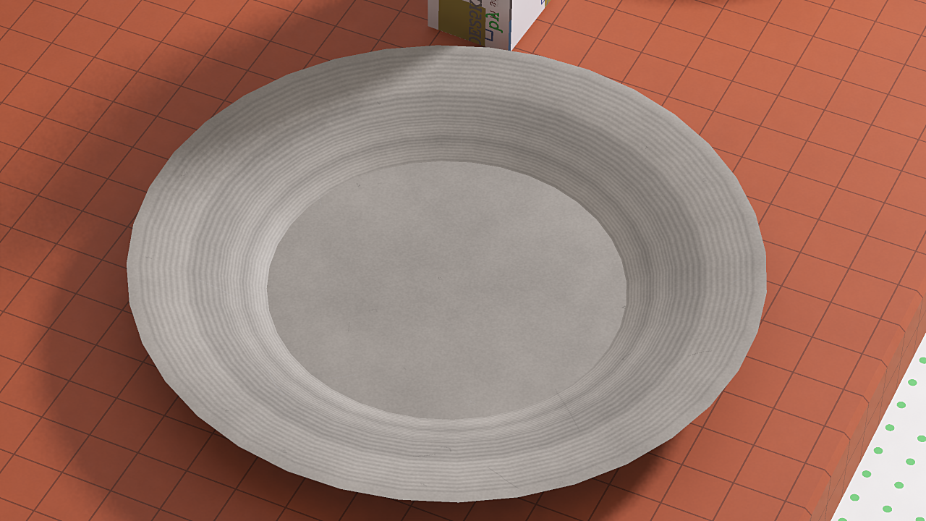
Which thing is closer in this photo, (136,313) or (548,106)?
(136,313)

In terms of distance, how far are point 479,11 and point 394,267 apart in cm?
10.5

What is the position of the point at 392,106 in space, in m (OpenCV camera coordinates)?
(-0.021, -0.047, 0.992)

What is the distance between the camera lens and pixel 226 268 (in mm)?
946

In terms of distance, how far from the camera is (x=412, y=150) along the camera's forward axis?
98.7 centimetres

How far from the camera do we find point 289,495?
2.945 ft

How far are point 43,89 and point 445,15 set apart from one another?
5.02 inches

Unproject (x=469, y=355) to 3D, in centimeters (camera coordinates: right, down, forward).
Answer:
(0.2, 2.7, 93.0)

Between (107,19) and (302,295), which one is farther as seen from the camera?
(107,19)

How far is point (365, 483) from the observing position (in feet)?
2.89

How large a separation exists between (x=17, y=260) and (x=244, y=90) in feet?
0.32

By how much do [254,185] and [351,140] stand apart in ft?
0.12

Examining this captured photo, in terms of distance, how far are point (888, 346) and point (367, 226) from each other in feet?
0.52

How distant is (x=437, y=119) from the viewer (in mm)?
991

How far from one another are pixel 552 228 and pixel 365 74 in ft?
0.26

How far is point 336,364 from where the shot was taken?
927 mm

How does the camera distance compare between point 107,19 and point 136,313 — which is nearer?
point 136,313

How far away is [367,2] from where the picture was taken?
1043 millimetres

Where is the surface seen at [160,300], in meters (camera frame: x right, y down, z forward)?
(-0.086, 0.011, 0.930)

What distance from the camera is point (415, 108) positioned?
99.2cm

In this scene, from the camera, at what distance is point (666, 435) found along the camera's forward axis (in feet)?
2.93
